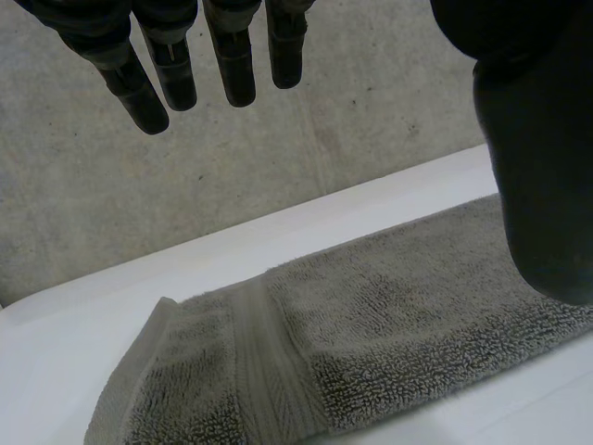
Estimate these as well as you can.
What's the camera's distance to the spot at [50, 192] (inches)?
22.2

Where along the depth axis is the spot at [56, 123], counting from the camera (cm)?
54.8

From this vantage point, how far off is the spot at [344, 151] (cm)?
68.4

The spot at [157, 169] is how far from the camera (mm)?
600

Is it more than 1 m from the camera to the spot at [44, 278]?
No

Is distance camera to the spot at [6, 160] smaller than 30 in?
Yes

